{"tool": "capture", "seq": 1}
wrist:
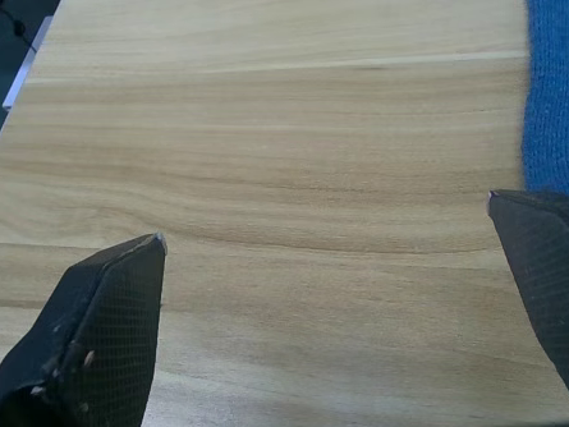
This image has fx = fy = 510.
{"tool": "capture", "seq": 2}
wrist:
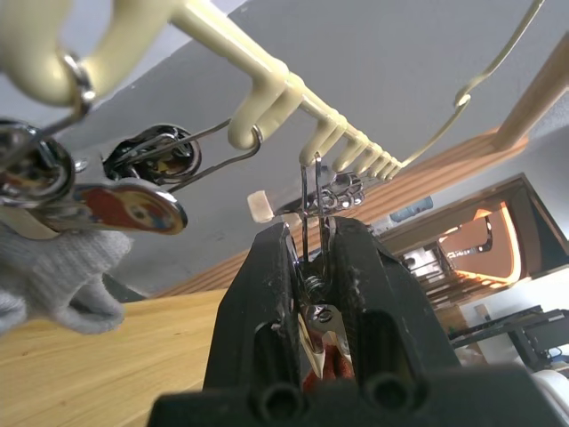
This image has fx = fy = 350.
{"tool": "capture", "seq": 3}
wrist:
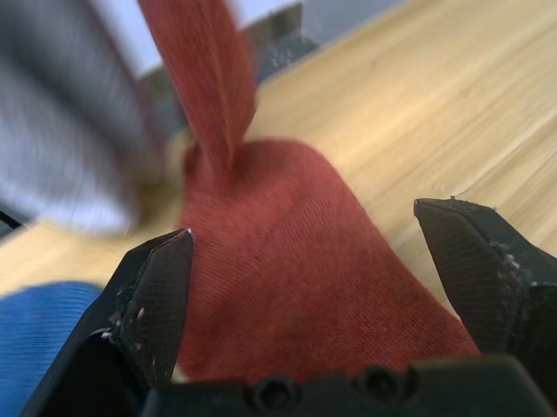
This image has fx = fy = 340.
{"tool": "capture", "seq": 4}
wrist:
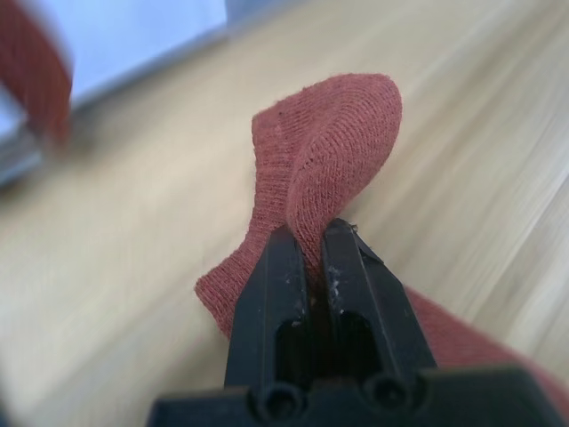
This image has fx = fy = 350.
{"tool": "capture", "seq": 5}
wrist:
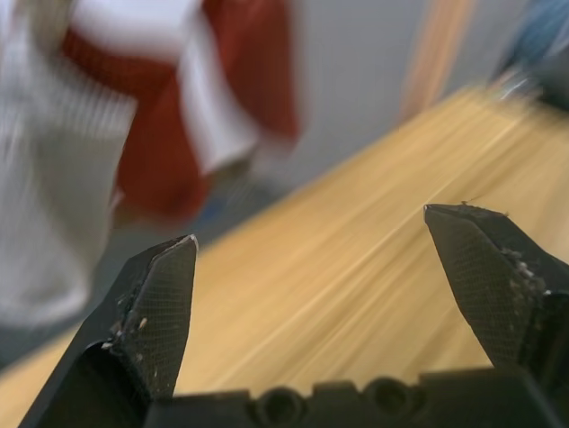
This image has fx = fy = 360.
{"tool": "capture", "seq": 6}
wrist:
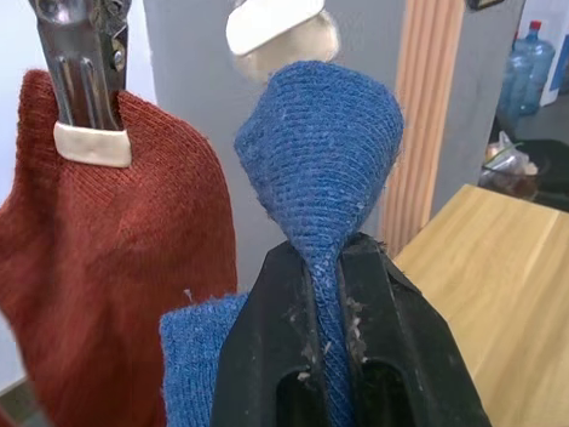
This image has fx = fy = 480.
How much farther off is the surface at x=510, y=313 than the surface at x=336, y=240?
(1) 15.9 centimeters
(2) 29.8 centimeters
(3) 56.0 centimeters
(2)
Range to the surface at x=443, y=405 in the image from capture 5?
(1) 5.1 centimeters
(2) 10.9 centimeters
(1)
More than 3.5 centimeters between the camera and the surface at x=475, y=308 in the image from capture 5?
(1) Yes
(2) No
(1)
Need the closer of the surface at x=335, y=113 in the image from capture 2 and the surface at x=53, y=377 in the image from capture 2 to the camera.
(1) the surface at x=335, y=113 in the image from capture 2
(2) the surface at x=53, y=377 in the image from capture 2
(1)
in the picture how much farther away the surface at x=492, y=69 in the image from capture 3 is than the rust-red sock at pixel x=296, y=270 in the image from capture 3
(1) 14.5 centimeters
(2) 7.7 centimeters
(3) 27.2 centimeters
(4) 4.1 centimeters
(2)
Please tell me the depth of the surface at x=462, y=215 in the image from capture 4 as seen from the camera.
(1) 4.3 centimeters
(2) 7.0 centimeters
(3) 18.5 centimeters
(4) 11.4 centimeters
(3)
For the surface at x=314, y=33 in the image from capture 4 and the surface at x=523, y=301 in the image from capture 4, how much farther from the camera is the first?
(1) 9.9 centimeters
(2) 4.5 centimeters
(1)
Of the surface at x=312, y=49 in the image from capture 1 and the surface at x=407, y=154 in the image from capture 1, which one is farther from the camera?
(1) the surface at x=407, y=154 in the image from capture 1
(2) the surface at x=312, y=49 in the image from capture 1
(2)
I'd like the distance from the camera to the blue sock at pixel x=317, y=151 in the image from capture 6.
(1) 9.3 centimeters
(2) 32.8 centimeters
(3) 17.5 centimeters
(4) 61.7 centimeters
(1)
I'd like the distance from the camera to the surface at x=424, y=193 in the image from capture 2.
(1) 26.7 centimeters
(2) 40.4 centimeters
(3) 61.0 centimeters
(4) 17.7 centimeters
(3)
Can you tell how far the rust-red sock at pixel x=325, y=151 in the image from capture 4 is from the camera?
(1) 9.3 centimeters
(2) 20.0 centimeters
(1)
